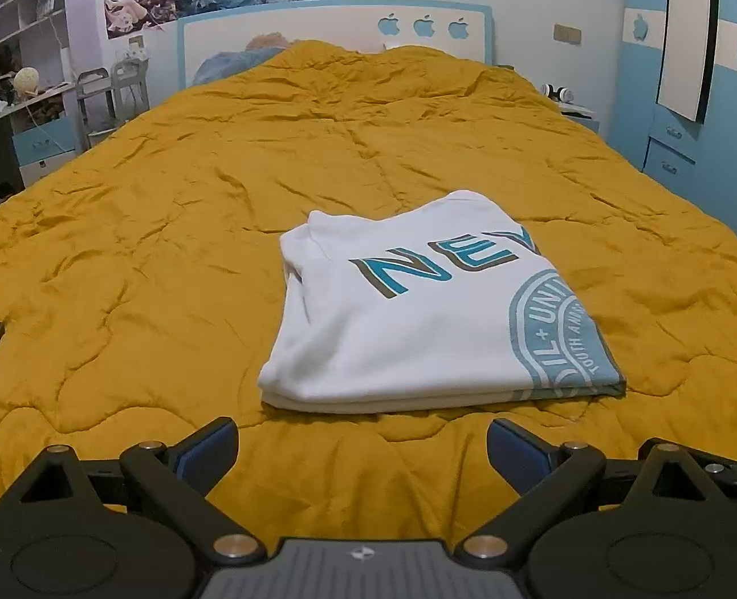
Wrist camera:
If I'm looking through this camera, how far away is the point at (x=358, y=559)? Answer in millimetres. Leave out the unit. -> 57
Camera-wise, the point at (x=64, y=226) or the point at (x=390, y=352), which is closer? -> point at (x=390, y=352)
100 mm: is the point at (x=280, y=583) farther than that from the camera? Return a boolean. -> false
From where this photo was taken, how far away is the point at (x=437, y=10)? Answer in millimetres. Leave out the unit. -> 1734
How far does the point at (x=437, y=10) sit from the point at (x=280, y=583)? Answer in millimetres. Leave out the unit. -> 2261
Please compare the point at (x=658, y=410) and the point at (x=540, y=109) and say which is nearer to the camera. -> point at (x=658, y=410)
